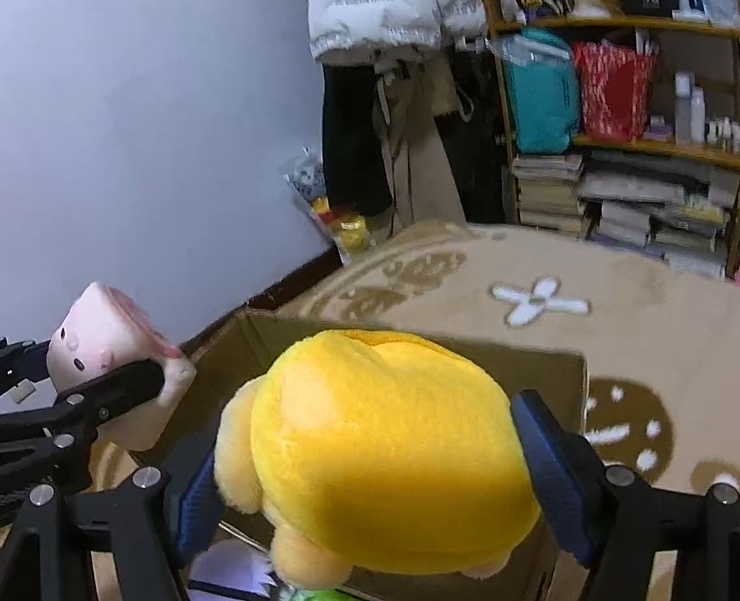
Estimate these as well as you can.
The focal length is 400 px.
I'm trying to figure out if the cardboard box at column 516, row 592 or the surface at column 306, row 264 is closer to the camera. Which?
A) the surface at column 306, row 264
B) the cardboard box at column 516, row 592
B
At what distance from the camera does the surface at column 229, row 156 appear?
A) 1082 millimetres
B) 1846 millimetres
A
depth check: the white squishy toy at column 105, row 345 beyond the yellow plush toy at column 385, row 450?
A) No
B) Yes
B
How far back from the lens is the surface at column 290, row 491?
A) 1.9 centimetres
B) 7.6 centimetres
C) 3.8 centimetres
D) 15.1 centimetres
B
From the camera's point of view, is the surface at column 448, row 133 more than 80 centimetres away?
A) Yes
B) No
A
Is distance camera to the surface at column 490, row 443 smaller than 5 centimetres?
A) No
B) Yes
A
